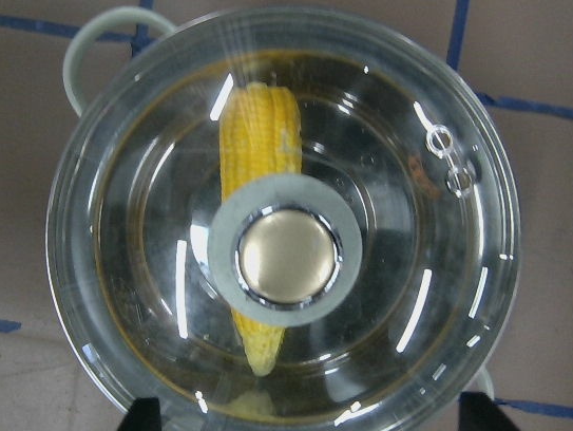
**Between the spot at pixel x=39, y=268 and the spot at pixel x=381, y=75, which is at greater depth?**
the spot at pixel x=39, y=268

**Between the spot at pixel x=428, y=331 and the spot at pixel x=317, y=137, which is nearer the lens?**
the spot at pixel x=428, y=331

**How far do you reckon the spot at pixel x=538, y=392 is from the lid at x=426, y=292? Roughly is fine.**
approximately 7 inches

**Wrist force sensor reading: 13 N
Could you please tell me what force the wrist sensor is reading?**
The wrist force sensor is reading 13 N.

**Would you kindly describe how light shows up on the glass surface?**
Several bright white reflections and streaks are visible on the glass.

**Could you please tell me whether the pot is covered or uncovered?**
The pot is covered with a transparent lid.

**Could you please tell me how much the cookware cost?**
I'm sorry, but the photo can't tell me how much the cookware cost.

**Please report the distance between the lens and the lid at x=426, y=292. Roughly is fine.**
approximately 12 inches

